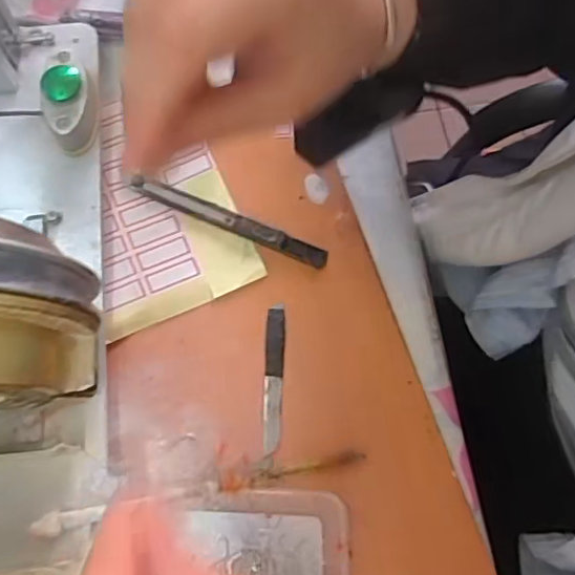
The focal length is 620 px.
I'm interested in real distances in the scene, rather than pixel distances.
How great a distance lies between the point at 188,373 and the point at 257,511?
0.261ft

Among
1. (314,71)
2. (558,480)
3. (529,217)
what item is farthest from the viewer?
(558,480)

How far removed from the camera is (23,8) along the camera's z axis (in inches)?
15.99

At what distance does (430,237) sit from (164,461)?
20.8 centimetres

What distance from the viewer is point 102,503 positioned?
0.308 metres

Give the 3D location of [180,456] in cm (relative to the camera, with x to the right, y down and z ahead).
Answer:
(-5.8, 8.9, 33.8)

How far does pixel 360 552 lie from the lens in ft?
1.090

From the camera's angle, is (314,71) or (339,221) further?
(339,221)

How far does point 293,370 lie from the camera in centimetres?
35.3

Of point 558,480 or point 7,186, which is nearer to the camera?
point 7,186

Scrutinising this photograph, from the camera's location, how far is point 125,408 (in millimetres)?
341

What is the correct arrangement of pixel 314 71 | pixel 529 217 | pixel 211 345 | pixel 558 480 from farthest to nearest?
pixel 558 480, pixel 211 345, pixel 529 217, pixel 314 71

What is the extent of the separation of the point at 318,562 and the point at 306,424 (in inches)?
2.58

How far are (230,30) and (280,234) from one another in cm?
19.6

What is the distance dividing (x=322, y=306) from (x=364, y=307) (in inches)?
0.95

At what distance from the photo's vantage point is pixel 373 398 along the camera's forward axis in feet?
1.157

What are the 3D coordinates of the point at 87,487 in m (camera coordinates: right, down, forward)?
(-0.100, 0.098, 0.311)

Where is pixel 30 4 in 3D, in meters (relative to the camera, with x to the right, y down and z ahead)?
(-0.183, -0.202, 0.408)

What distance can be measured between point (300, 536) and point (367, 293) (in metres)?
0.134

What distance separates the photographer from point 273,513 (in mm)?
333

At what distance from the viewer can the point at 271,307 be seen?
361 mm

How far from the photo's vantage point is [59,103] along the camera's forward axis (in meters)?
0.332

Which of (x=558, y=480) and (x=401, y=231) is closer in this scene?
(x=401, y=231)
